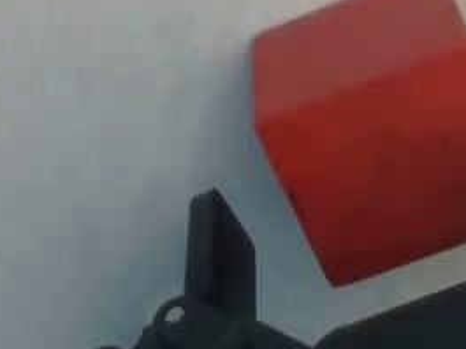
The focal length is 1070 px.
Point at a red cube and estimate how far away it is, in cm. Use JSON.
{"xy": [377, 122], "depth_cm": 23.2}
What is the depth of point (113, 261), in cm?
30.9
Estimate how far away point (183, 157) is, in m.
0.291
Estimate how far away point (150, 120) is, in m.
0.284
